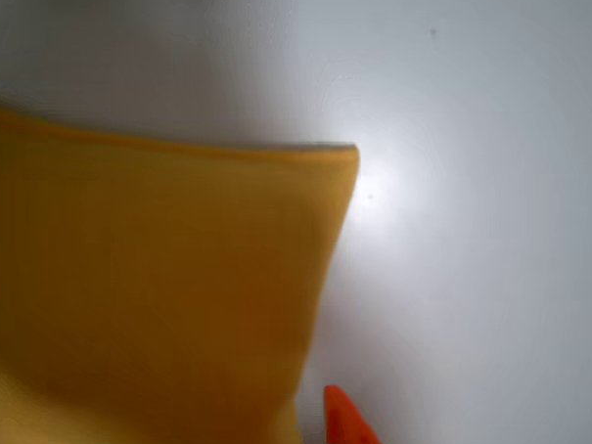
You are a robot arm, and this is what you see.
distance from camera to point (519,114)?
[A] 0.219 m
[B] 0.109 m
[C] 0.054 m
[B] 0.109 m
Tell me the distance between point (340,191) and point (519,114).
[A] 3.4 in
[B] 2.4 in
[B] 2.4 in
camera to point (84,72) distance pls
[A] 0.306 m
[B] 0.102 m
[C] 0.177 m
[B] 0.102 m
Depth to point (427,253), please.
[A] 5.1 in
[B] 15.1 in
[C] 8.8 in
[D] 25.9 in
[A] 5.1 in
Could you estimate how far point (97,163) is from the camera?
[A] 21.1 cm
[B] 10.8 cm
[B] 10.8 cm
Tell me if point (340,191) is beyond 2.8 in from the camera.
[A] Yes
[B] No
[A] Yes
